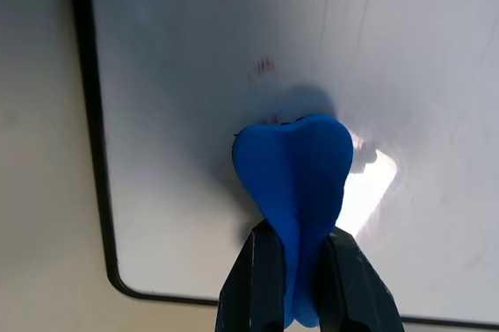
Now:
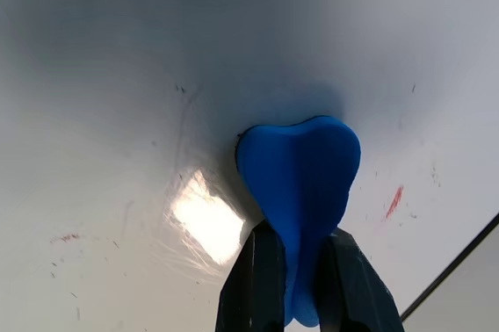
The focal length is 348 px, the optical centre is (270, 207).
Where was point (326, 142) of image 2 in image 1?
moved
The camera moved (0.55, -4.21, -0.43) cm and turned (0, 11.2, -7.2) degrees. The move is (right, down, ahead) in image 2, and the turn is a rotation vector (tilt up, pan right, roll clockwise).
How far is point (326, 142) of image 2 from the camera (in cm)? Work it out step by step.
In image 1: it moved, so can't triangulate
Depth by eye ~ 9.8 cm
